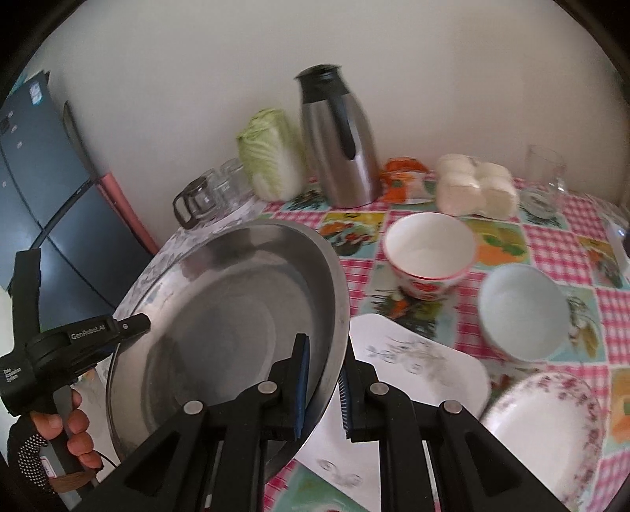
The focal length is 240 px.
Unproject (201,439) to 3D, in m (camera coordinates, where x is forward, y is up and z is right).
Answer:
(0.054, -0.048, -0.035)

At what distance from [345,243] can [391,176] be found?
0.539 ft

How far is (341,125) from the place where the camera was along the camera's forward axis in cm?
29.6

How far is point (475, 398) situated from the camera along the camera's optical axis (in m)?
0.16

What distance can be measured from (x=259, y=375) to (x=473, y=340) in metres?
0.22

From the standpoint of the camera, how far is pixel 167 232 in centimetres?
122.9

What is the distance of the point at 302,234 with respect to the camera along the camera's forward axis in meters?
0.16

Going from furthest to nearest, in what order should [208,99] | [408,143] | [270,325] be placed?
[208,99], [408,143], [270,325]

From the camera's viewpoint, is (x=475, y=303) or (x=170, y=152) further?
(x=170, y=152)

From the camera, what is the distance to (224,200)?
567 millimetres

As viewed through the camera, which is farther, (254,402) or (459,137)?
(459,137)

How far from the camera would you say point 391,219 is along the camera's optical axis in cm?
39.2

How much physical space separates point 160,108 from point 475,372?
3.540 ft

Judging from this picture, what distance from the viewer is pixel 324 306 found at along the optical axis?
143 millimetres

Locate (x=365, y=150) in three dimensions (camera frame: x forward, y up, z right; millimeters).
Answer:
(381, 224, 81)

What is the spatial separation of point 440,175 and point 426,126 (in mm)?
190

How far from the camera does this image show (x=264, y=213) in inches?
21.06

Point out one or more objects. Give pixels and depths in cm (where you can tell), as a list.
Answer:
- steel thermos [339, 138]
- strawberry bowl [429, 252]: 29.4 cm
- floral plate [547, 429]
- white square plate [414, 362]: 22.1 cm
- glass pitcher [547, 173]
- cabbage [272, 158]: 43.4 cm
